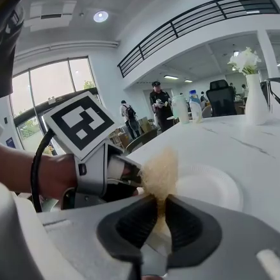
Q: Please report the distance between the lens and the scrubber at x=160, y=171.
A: 10.4 centimeters
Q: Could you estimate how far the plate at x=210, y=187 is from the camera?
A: 12.5 centimeters
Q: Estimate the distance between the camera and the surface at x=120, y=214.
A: 6.2 centimeters
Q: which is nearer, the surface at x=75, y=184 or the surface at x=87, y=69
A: the surface at x=75, y=184
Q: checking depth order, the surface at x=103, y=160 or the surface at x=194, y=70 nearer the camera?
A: the surface at x=103, y=160
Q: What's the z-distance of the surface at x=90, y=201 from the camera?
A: 9.6 centimeters
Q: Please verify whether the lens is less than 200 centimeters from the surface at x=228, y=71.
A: no
